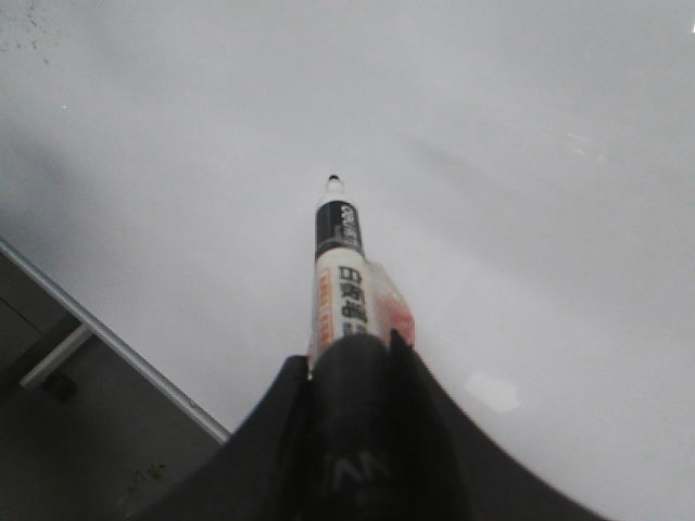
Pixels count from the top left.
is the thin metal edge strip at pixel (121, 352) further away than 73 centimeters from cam No.
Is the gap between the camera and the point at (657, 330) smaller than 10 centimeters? No.
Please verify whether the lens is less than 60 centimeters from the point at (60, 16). Yes.
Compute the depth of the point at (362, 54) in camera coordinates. 28.6 centimeters.
